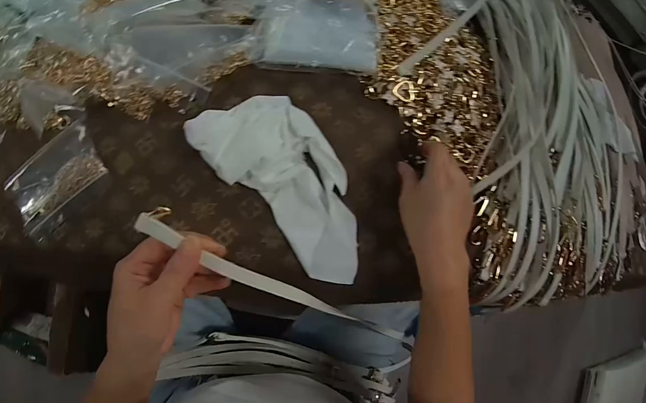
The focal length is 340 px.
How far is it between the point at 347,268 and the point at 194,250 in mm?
161

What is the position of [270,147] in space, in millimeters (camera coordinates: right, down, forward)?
(-50, -53, 329)

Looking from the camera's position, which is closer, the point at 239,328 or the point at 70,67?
the point at 70,67

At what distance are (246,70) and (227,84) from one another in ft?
0.09

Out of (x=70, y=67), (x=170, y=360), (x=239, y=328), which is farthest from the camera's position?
(x=239, y=328)

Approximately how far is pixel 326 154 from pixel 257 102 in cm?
9.0

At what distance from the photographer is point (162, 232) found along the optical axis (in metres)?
0.22

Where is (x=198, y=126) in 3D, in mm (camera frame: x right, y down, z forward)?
(-119, -75, 315)

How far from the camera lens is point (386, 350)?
1.735 ft

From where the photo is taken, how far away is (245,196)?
0.34 meters

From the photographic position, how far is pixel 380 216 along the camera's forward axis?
0.35 meters

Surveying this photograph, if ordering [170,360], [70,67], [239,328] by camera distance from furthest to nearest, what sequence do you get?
1. [239,328]
2. [170,360]
3. [70,67]

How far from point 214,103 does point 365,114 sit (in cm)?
16.6

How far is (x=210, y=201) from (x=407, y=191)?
0.19 metres

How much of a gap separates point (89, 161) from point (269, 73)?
226 mm

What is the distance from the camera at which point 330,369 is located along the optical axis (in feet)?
1.43

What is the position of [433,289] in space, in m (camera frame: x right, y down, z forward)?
(0.100, 0.074, 0.286)

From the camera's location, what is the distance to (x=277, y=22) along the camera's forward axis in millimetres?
361

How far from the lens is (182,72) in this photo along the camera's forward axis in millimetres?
332

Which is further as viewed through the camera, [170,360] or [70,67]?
[170,360]

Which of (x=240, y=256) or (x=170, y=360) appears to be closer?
(x=240, y=256)

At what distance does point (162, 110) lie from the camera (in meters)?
0.34

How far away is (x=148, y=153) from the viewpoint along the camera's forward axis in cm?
33.1
